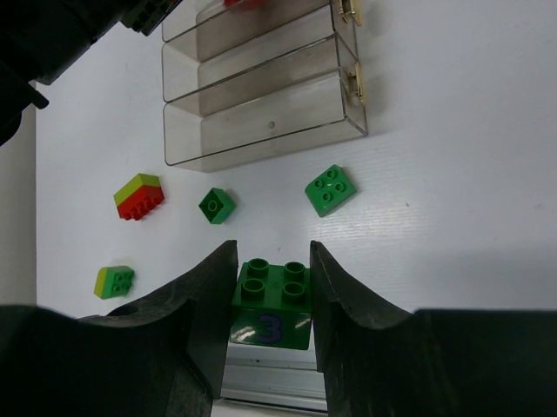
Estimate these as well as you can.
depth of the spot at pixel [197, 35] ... 41.2 cm.
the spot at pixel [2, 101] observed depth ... 23.0 cm.
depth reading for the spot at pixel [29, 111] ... 73.5 cm.
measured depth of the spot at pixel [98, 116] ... 58.3 cm.
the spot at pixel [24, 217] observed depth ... 69.3 cm.
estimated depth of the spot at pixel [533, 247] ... 26.6 cm.
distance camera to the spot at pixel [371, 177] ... 33.6 cm.
